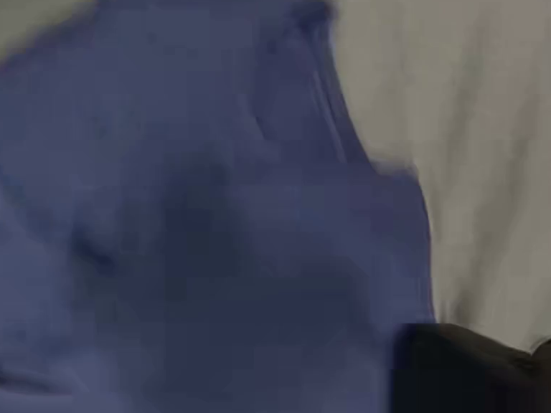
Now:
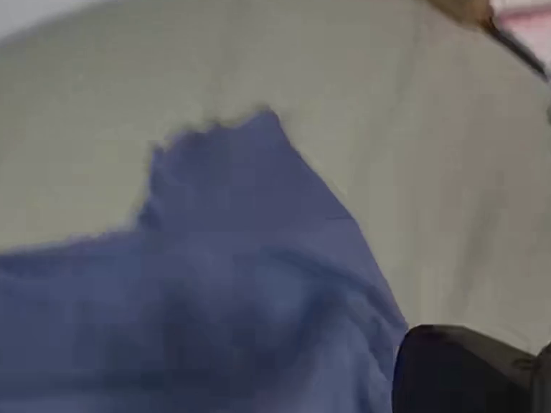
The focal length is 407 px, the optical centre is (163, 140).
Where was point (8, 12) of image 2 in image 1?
out of view
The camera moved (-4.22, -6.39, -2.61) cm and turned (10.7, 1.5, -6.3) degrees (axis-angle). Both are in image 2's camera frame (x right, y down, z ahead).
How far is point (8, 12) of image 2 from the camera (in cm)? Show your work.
In image 1: out of view, so can't triangulate
Estimated depth ≈ 112.4 cm
